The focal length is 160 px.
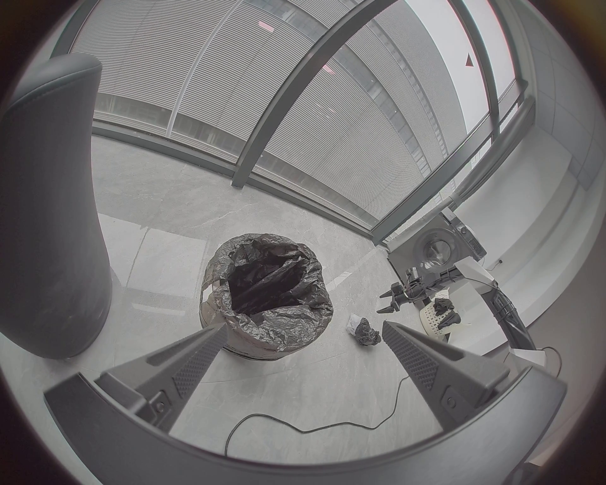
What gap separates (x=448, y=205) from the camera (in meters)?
1.376

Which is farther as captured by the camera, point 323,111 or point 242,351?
point 323,111

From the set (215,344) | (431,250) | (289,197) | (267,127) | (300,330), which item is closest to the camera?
(215,344)

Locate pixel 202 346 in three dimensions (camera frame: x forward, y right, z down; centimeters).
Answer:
(6.4, -4.9, 5.1)

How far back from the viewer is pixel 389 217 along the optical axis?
1.592 meters

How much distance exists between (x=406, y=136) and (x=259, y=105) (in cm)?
102.3

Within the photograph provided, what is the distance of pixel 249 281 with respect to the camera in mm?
357

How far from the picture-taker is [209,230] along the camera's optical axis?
0.557 meters

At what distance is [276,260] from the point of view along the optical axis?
1.202 feet

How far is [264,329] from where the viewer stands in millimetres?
234

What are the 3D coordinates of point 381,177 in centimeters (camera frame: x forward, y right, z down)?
(120.3, 63.7, -53.0)

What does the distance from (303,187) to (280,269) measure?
867 mm

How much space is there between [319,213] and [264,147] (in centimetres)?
64.3

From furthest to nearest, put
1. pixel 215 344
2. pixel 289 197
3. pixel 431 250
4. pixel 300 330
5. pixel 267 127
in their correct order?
pixel 431 250
pixel 289 197
pixel 267 127
pixel 300 330
pixel 215 344

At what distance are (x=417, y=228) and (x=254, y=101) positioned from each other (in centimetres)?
187.0

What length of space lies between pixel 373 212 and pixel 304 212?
79.1 cm

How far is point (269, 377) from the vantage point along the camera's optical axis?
37.1cm

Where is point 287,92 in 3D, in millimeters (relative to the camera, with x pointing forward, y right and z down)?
(558, -69, -660)

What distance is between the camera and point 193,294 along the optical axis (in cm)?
39.5

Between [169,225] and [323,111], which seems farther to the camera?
[323,111]

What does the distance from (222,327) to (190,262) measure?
1.511 feet

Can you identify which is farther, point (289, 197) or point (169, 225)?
point (289, 197)

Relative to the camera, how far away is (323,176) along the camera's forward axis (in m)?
1.072
